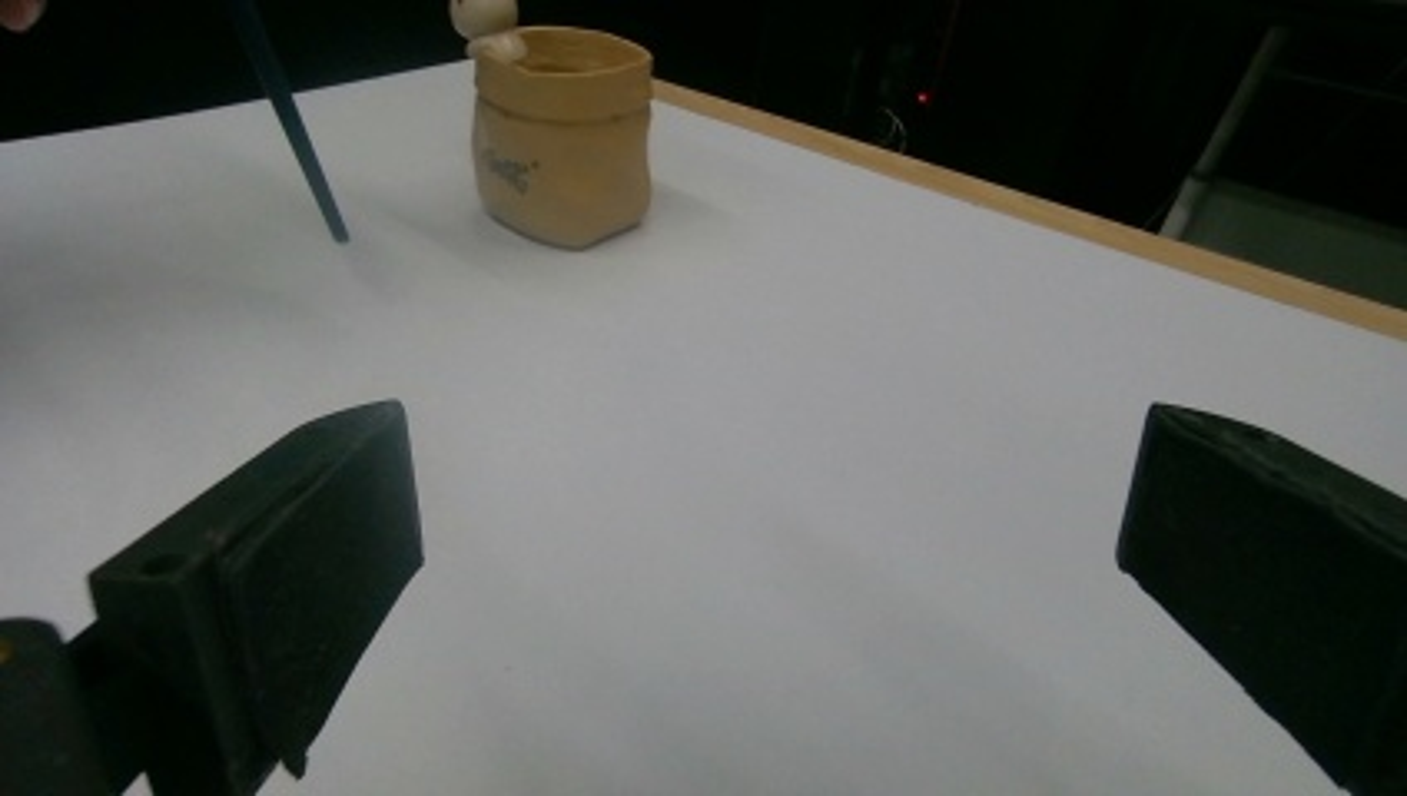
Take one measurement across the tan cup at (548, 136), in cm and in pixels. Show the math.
Actual size ≈ 7.6 cm
Edges: (472, 134), (645, 139)
Size in the image = √((645 - 472)² + (139 - 134)²) = 173 px
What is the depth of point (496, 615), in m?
0.177
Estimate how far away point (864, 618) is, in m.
0.184
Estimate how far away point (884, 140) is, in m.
1.811
